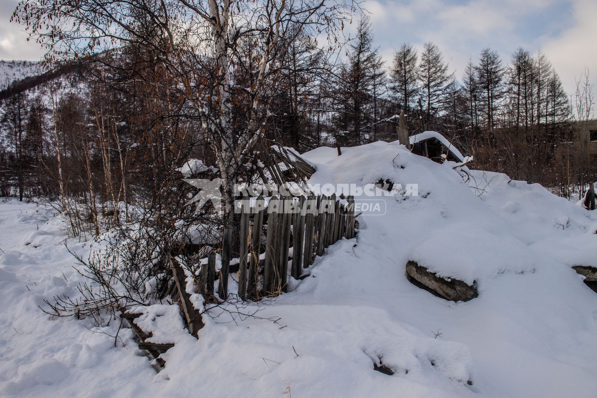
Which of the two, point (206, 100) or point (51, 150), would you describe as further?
point (51, 150)

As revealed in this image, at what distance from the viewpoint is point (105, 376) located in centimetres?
209

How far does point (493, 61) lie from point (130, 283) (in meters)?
32.2

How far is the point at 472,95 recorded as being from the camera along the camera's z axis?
972 inches

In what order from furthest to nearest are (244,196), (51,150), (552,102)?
(552,102) → (51,150) → (244,196)

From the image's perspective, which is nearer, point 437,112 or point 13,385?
point 13,385

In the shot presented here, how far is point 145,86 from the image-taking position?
402 cm

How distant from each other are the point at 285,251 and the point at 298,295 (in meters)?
0.60

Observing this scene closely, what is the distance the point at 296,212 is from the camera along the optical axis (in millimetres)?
3682

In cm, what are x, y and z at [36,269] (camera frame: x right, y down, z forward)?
(-461, 123, 463)

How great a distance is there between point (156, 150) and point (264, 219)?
2.24m

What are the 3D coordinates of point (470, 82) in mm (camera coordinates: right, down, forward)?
(16396, -11103, 25031)

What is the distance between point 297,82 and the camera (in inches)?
178

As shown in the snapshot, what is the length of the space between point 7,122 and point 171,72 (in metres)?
38.2

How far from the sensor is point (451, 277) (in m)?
3.86

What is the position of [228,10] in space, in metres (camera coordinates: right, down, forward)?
(-1.11, -2.97, 4.16)

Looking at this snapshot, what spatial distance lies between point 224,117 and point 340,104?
15588mm

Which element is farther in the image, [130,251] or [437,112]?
[437,112]

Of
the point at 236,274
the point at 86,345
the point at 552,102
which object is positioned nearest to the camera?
the point at 86,345

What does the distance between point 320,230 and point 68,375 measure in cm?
321

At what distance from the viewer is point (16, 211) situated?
54.3 feet

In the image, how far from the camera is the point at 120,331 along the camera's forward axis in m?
2.61

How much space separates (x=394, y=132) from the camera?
2202 centimetres
